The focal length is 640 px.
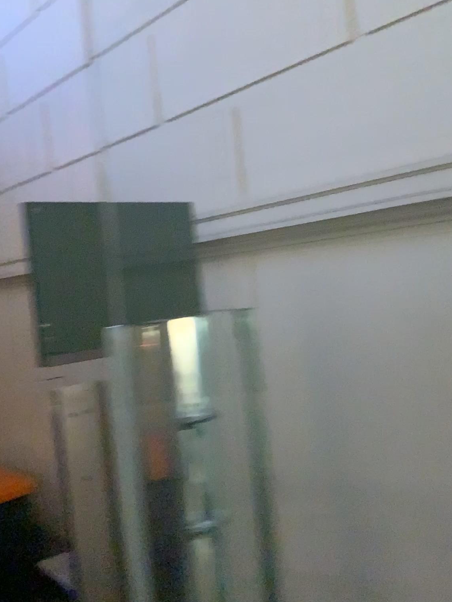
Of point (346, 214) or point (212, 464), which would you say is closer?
point (346, 214)

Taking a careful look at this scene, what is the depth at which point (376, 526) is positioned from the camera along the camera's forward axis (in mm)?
1873

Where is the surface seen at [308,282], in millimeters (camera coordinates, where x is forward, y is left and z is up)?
(1963, -254, 57)

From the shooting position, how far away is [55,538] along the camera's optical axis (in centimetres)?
326

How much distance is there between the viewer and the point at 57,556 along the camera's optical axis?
6.35 ft

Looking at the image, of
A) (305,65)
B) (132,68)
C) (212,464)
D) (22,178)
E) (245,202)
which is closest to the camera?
(305,65)

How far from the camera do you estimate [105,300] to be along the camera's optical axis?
65.1 inches

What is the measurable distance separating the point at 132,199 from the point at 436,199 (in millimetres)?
1291

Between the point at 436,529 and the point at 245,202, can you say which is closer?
the point at 436,529

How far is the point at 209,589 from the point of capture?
2.22 m

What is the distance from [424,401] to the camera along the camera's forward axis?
1.72m

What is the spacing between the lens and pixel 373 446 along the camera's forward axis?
1.85 meters

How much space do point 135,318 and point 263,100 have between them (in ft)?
2.74

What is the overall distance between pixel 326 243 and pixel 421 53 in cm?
61

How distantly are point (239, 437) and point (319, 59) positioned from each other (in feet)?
4.07

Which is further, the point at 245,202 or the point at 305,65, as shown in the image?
the point at 245,202

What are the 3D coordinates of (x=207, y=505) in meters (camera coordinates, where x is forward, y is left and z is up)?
(2.23, 0.07, -0.71)

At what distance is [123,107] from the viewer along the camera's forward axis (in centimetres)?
258

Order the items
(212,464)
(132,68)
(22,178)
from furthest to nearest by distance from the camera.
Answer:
(22,178)
(132,68)
(212,464)

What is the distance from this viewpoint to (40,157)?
309 centimetres

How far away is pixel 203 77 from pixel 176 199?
44 centimetres

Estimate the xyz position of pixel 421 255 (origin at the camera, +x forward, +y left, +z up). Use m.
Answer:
(1.69, -0.52, 0.12)

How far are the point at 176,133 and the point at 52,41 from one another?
1.11m
